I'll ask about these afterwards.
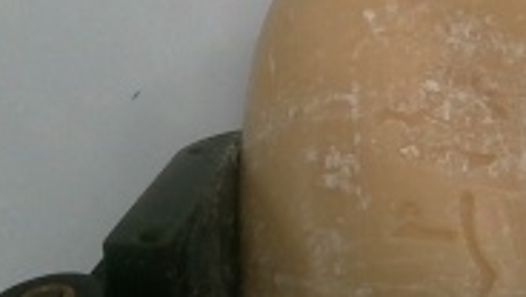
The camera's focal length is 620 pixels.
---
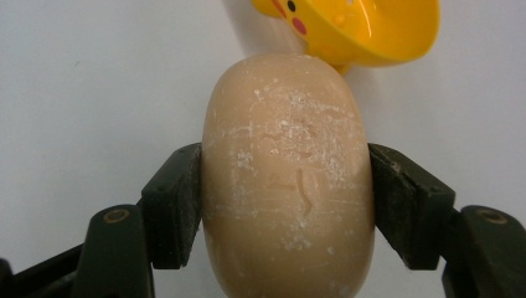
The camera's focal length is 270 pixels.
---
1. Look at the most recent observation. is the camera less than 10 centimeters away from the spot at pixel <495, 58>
No
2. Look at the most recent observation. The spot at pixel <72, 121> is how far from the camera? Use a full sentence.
The spot at pixel <72, 121> sits 15.4 centimeters from the camera.
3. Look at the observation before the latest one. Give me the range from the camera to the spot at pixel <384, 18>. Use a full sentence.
The spot at pixel <384, 18> is at a depth of 7.7 centimeters.
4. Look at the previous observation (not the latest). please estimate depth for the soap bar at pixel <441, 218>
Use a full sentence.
The soap bar at pixel <441, 218> is at a depth of 6.8 centimeters.
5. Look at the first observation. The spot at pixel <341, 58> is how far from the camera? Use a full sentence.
The camera is separated from the spot at pixel <341, 58> by 7.7 centimeters.
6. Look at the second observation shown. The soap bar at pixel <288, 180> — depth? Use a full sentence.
The soap bar at pixel <288, 180> sits 7.0 centimeters from the camera.
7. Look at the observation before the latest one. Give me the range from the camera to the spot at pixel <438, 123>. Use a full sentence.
The depth at the spot at pixel <438, 123> is 7.1 centimeters.
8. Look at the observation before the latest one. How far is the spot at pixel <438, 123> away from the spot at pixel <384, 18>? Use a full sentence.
The direct distance between the spot at pixel <438, 123> and the spot at pixel <384, 18> works out to 1.6 centimeters.
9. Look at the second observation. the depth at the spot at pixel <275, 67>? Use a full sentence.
The depth of the spot at pixel <275, 67> is 8.2 centimeters.
